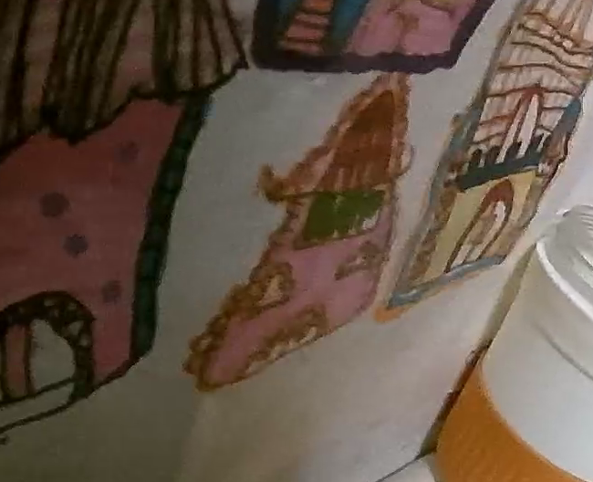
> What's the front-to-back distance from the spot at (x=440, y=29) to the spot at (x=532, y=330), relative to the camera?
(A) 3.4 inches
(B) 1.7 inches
A
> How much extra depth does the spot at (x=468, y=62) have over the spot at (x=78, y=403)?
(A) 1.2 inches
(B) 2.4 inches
A
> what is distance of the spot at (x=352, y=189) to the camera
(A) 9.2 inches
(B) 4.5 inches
B
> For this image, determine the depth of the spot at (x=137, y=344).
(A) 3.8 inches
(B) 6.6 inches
A
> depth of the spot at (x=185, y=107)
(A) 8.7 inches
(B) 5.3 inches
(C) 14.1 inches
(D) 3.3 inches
D
